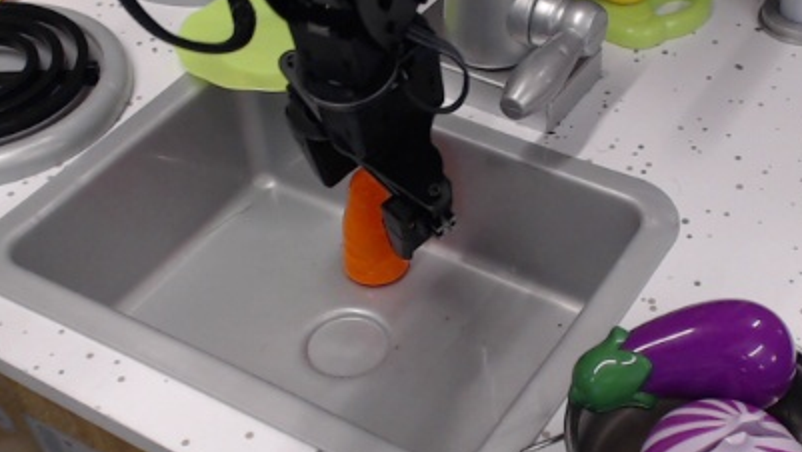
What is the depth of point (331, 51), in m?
0.432
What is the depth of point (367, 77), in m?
0.448
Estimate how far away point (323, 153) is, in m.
0.550
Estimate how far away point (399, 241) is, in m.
0.525
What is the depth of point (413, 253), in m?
0.533
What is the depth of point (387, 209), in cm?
50.2
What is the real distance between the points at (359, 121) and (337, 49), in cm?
4.5
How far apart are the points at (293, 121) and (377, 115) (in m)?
0.068
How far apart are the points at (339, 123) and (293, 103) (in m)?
0.050
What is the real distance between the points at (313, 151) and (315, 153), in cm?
0.3
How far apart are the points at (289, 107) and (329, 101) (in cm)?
7.6
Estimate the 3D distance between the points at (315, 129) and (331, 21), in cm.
11.2
